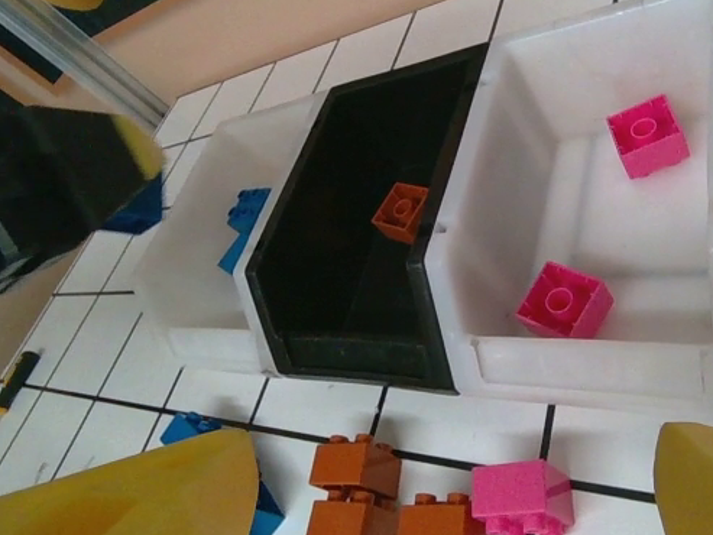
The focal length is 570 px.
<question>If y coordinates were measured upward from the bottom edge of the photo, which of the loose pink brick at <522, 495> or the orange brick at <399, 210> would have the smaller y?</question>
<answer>The loose pink brick</answer>
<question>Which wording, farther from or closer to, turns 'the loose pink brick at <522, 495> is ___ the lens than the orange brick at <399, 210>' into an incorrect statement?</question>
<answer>Farther from</answer>
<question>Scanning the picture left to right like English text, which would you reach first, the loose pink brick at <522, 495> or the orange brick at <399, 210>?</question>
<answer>The orange brick</answer>
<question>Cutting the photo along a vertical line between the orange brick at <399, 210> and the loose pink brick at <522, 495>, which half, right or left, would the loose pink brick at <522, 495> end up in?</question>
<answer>Right</answer>
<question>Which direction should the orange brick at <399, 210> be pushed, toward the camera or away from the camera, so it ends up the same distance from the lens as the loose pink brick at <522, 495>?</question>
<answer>Toward the camera</answer>
